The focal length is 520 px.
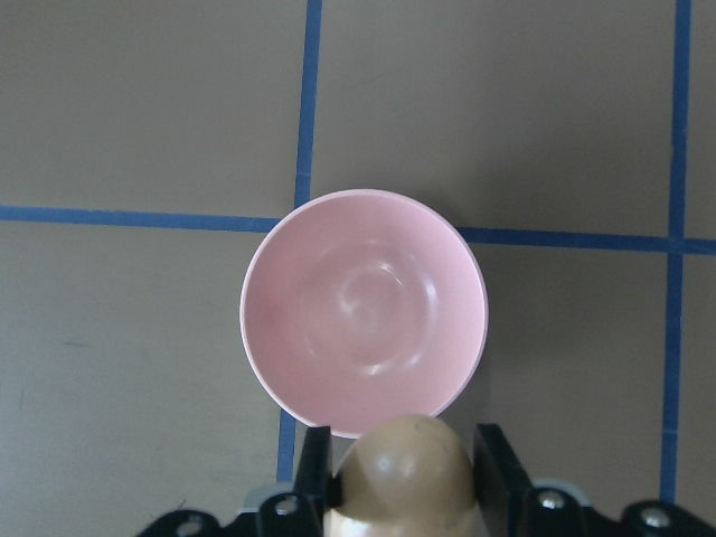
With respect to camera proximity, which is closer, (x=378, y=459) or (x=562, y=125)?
(x=378, y=459)

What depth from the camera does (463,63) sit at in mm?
338

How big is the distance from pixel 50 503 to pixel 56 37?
31.4 cm

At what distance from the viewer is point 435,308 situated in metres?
0.324

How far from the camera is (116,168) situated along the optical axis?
0.347m

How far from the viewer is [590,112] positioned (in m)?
0.334

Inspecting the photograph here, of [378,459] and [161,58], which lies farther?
[161,58]

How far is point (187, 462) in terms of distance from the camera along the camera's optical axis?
0.340 metres

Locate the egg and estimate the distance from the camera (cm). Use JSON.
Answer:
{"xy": [405, 476], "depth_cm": 14.2}

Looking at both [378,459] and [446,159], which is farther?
[446,159]

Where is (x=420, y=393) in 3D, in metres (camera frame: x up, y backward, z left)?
(-0.071, -0.301, -0.034)

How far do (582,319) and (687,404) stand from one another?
8.5 centimetres

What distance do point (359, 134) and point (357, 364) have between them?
149mm

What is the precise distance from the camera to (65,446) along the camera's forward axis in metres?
0.344

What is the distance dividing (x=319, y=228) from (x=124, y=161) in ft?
0.487

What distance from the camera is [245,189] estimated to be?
1.124 ft

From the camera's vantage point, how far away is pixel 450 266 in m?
0.304

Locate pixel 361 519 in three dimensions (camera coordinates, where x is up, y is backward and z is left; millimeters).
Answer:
(-69, -144, 0)
